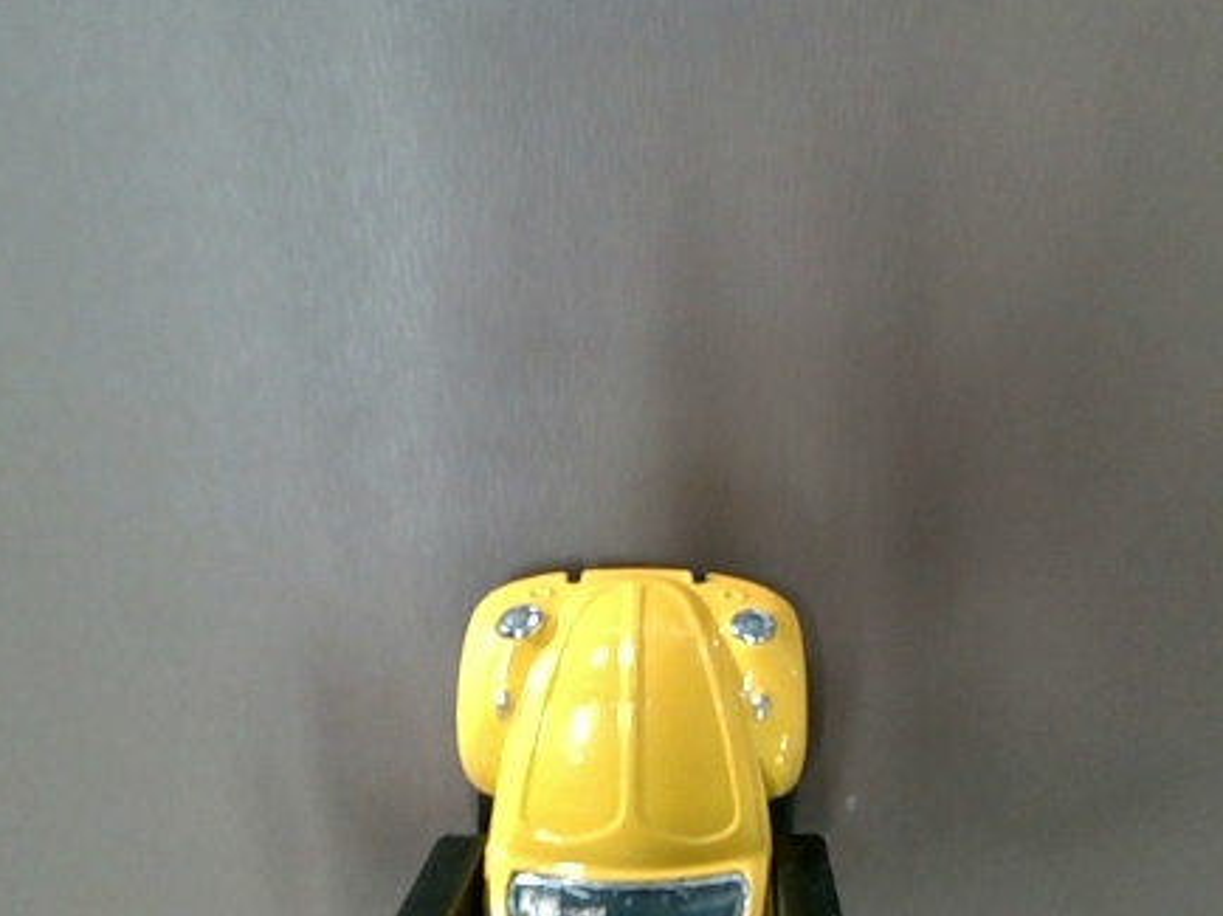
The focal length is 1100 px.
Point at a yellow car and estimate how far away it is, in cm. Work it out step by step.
Position in the image: (635, 694)
Edges: (488, 856), (767, 856)
Size in the image = 767 − 488 = 279 px
Real size ≈ 3.5 cm
Distance = focal length × real size / size in the image = 1100 × 3.5 / 279 = 13.8 cm
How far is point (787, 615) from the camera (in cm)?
14.7
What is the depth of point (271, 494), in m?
0.15
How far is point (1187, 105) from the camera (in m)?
0.15
